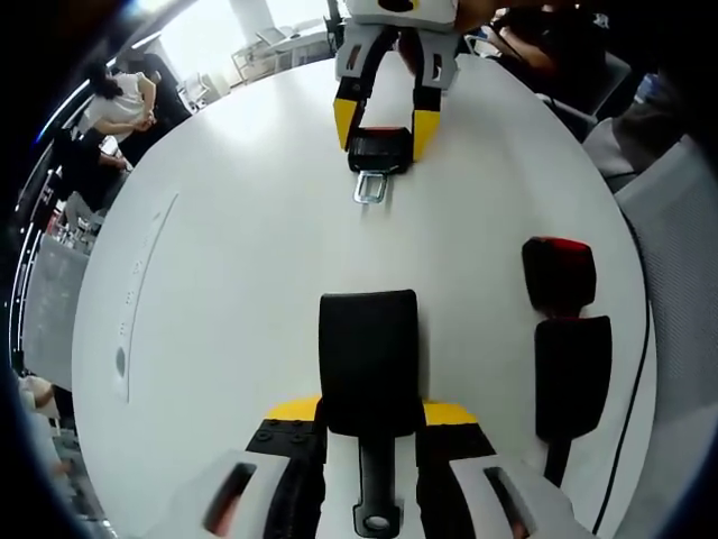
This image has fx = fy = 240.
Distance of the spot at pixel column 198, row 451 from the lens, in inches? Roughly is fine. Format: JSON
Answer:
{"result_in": 5}
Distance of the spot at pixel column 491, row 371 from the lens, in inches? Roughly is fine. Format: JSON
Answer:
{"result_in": 5}
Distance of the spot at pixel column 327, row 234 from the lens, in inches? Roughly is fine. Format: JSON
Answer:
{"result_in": 7}
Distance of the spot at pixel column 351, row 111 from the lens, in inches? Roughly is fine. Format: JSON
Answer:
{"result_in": 6}
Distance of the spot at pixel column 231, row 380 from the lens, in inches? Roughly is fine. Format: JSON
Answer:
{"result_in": 6}
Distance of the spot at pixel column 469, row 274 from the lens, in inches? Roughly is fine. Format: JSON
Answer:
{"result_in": 6}
